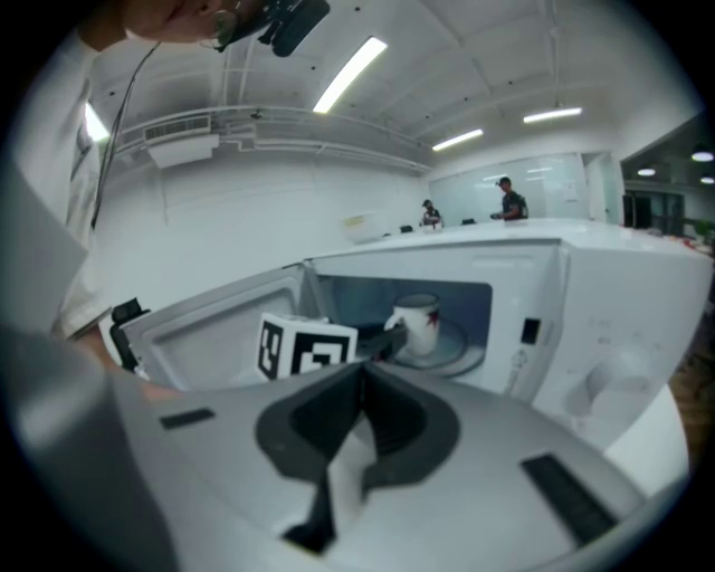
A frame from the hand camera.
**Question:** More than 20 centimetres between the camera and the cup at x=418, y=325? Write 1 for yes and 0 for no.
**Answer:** 1

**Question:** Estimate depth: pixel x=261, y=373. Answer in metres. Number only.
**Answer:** 0.14

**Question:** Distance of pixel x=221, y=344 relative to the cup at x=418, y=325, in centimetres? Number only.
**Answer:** 32

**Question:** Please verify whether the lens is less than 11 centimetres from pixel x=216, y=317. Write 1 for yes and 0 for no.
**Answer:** 0

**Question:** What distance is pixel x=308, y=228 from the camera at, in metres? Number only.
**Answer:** 2.95

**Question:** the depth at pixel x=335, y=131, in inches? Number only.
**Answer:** 108

